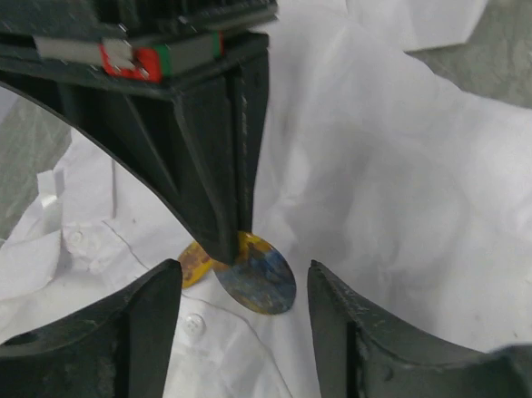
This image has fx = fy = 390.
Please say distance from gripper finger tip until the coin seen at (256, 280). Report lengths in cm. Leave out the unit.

2.0

